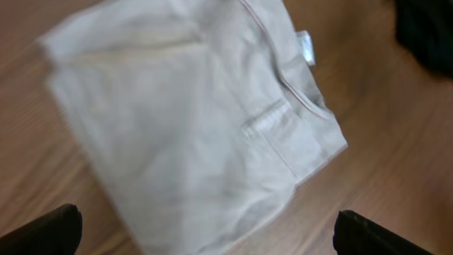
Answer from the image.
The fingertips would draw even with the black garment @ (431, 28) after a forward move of 30.0 cm.
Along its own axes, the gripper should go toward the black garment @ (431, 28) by 29.3 cm to the right and 3.3 cm up.
